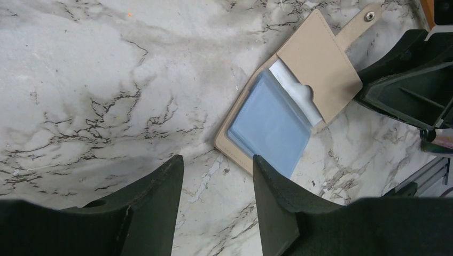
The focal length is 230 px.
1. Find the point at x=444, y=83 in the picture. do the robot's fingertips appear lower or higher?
Lower.
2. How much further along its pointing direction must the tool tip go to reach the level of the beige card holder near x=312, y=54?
11.1 centimetres.
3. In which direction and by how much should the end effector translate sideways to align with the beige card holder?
Right 8.6 centimetres.
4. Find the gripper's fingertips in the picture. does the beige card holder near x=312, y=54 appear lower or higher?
Higher.
